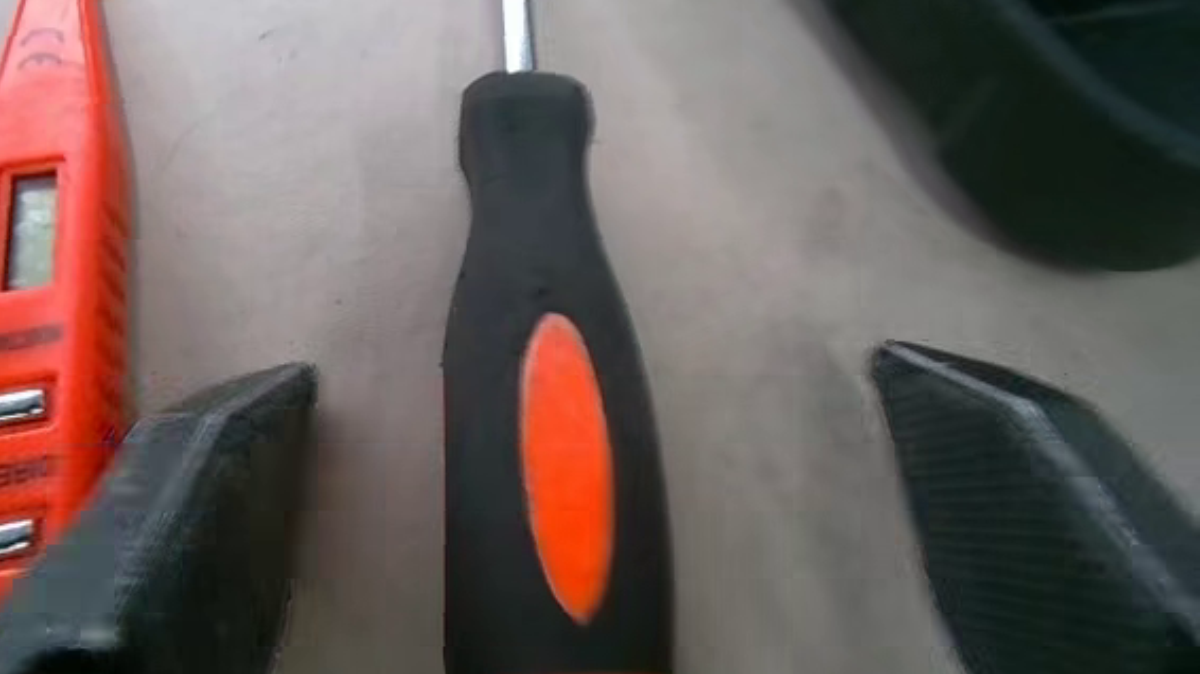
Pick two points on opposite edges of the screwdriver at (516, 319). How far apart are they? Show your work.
Physical size ≈ 2.1 cm
Endpoints: (447, 322), (629, 315)
Size in the image = √((629 - 447)² + (322 - 315)²) = 182 px
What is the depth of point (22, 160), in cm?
10.3
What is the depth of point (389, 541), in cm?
9.3
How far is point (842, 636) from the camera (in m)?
0.09
